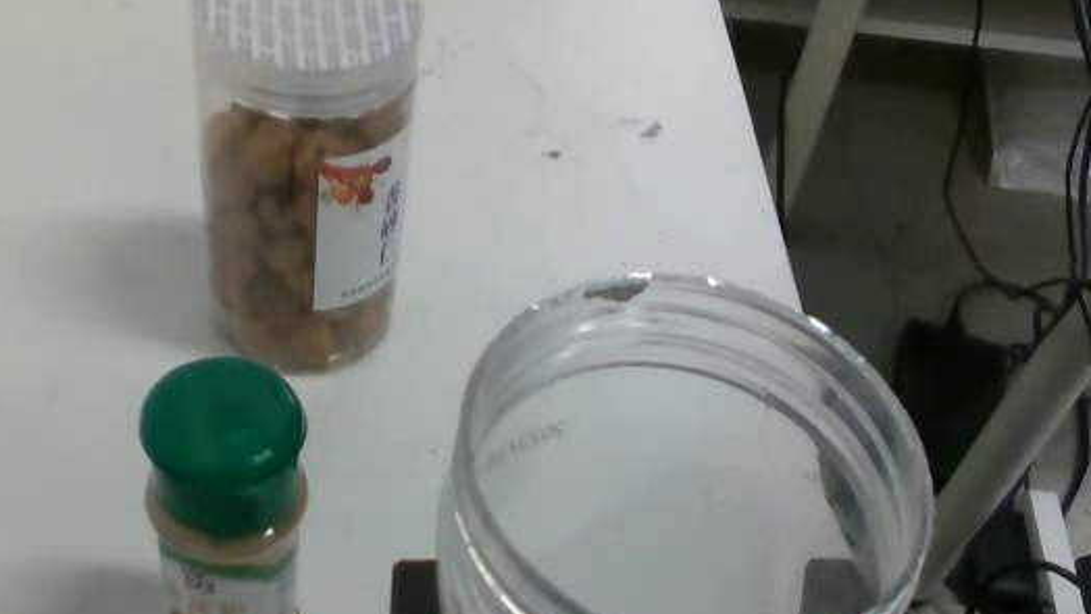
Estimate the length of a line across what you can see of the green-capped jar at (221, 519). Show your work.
Real size ≈ 3.4 cm
Opposite edges: (153, 521), (301, 517)
Size in the image = √((301 − 153)² + (521 − 517)²) = 148 px
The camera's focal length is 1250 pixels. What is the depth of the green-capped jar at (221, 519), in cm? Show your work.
Depth = focal length × real size / size in the image = 1250 × 3.4 / 148 = 28.7 cm
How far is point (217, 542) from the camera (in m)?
0.29
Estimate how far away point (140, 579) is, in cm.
36.7
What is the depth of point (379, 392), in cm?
42.1
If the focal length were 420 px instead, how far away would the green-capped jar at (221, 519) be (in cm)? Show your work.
Depth = focal length × real size / size in the image = 420 × 3.4 / 148 = 9.6 cm
